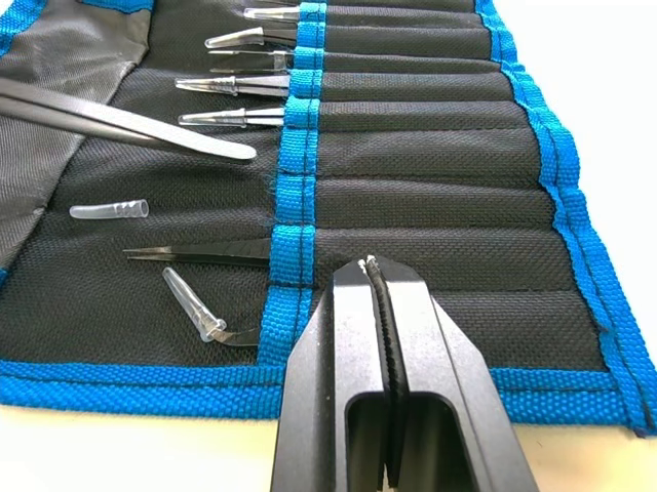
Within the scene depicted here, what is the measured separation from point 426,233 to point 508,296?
0.091 feet

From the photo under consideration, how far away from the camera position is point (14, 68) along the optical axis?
0.160 meters

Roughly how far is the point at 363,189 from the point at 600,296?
0.070m

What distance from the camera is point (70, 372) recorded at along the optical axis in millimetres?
96

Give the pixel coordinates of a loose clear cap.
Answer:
(108, 209)

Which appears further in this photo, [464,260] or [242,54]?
[242,54]

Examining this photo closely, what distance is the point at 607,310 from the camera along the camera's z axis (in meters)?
0.100

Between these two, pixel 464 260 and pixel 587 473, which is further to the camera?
pixel 464 260

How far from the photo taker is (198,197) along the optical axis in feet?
0.406

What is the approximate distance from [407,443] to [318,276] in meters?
0.051

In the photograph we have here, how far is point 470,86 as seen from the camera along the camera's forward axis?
0.507 feet

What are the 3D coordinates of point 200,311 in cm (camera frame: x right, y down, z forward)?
(-3.3, 1.7, 10.2)

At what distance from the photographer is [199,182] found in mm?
125

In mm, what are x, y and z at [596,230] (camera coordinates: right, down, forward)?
(79, -4, 117)

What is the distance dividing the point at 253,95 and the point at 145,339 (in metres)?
0.097

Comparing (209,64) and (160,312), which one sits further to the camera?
(209,64)

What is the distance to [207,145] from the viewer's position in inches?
4.62

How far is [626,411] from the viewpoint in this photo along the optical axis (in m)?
0.085
